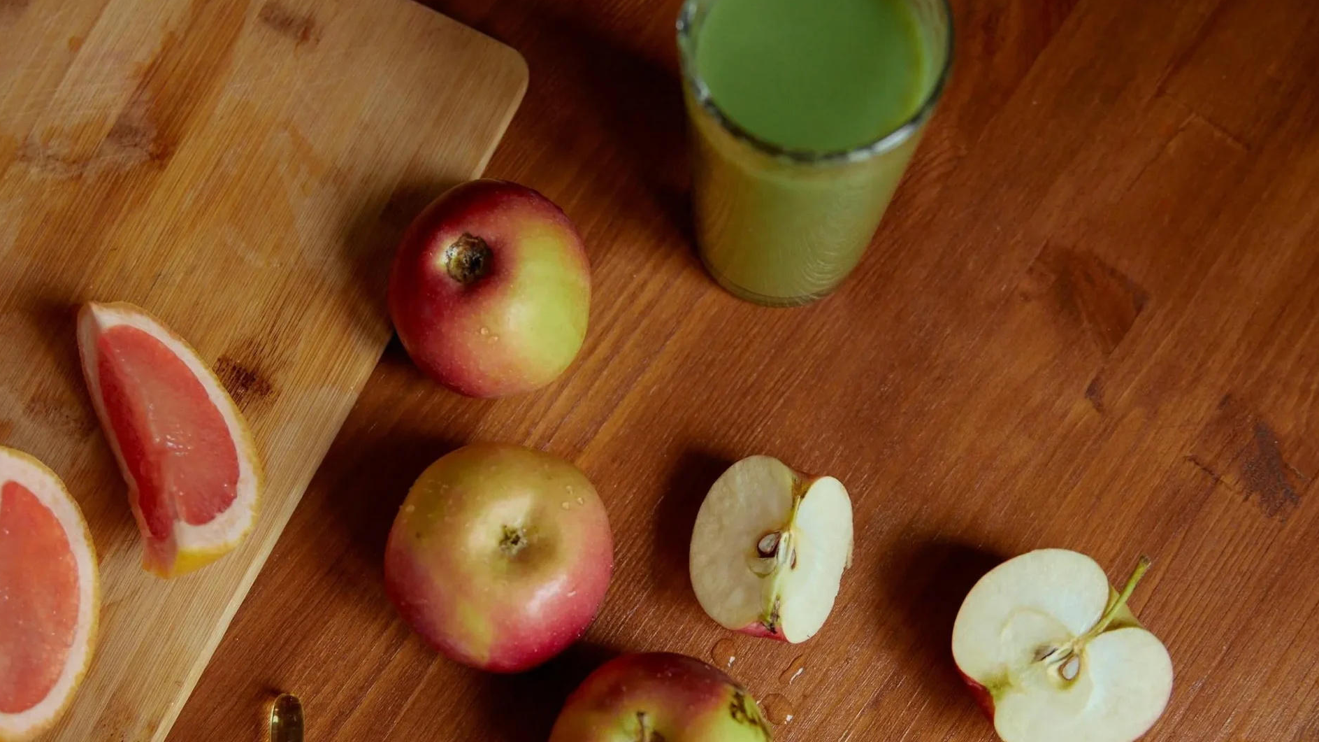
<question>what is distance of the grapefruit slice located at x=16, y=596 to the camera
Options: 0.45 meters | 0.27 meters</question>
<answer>0.45 meters</answer>
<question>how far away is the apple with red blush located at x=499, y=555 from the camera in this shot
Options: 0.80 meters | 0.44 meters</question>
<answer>0.44 meters</answer>
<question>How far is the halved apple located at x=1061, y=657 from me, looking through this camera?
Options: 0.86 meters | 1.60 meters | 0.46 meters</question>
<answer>0.46 meters</answer>
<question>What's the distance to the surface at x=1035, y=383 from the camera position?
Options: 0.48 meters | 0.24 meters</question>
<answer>0.48 meters</answer>
